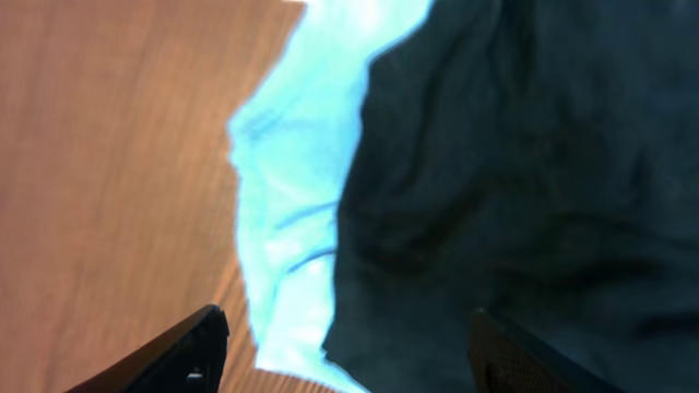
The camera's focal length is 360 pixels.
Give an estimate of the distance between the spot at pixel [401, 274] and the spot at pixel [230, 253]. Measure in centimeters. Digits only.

11.6

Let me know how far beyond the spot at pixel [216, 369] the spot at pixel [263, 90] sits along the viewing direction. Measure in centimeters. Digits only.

13.4

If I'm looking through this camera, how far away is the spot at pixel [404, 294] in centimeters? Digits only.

21.2

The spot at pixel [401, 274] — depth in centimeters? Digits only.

21.2

